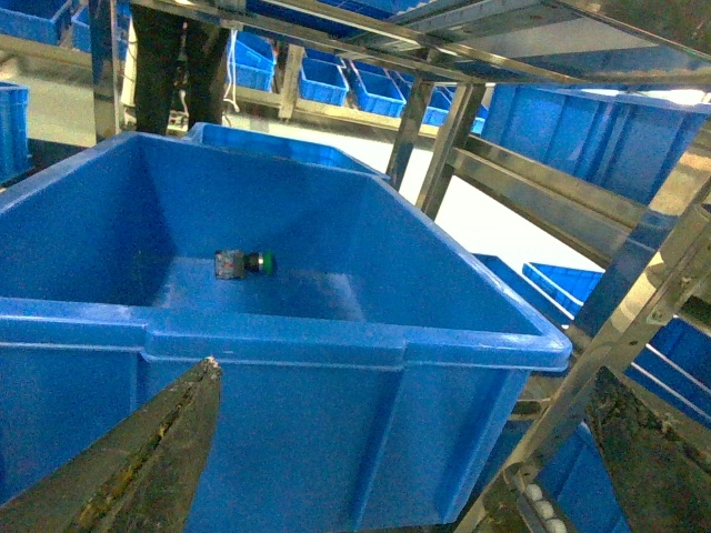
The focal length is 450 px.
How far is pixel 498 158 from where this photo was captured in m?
0.964

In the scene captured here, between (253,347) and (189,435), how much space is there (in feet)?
0.396

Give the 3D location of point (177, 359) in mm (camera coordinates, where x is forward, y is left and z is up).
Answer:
(198, 82, -37)

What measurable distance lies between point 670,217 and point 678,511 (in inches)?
21.26

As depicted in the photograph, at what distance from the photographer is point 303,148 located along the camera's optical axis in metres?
1.064

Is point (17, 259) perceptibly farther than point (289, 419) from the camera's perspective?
Yes

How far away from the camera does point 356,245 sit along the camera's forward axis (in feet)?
2.287

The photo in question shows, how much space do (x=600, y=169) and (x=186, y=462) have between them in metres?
0.901

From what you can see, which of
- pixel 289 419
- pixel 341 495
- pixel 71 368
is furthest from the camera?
pixel 341 495

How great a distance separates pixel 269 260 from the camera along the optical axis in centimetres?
65.1

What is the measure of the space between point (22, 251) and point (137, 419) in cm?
29.4

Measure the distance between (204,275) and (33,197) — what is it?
322 millimetres

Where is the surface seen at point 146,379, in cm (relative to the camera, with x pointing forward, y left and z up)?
(21.4, 10.4, -5.0)

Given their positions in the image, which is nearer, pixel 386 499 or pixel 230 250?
pixel 386 499

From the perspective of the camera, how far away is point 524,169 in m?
0.883

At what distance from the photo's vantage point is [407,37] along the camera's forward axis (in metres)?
0.533

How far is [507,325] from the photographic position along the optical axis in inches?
12.49

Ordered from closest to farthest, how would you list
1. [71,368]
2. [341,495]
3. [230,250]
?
[71,368]
[341,495]
[230,250]

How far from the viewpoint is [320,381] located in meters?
0.238

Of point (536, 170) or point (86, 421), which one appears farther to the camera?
point (536, 170)

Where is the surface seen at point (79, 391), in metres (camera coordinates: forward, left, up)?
(0.211, 0.134, -0.055)

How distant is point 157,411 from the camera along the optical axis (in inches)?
3.15

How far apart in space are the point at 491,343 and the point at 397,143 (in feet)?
2.991
